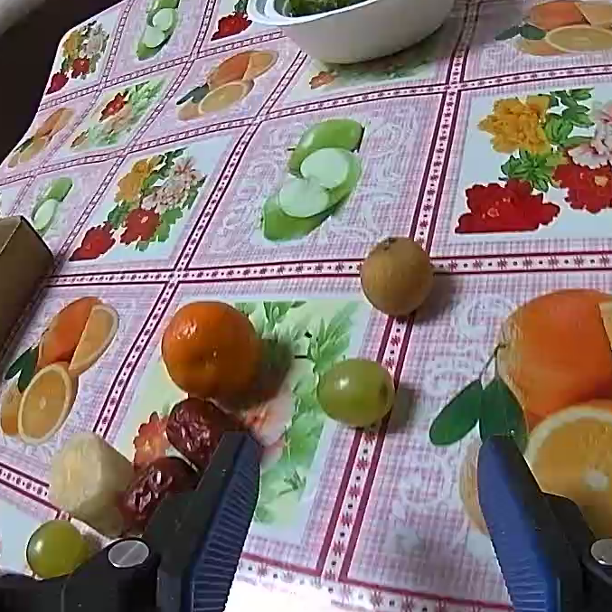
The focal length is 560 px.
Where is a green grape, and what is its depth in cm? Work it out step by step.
Position in the image: (356, 389)
Edge pixels: (316, 393), (394, 393)
Span in the image = 394 - 316 = 78 px
True span ≈ 2.4 cm
Depth = focal length · true span / span in the image = 560 · 2.4 / 78 = 17.2 cm
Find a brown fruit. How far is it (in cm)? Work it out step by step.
Position in the image: (396, 274)
Edge pixels: (370, 302), (423, 249)
Span in the image = √((423 - 370)² + (302 - 249)²) = 75 px
True span ≈ 2.6 cm
Depth = focal length · true span / span in the image = 560 · 2.6 / 75 = 19.4 cm
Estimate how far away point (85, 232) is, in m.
0.334
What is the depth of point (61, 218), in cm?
36.1
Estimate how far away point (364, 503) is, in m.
0.162
